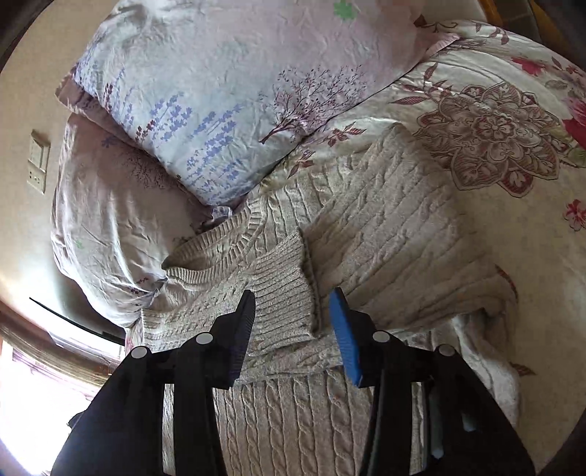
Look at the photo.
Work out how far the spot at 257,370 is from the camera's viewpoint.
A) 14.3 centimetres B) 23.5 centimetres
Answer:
A
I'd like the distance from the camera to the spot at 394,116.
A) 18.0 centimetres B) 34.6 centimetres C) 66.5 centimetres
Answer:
A
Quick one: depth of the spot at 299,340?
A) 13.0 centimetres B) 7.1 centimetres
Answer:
A
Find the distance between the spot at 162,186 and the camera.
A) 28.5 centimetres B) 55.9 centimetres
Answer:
A
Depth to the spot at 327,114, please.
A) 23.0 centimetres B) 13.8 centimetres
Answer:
A
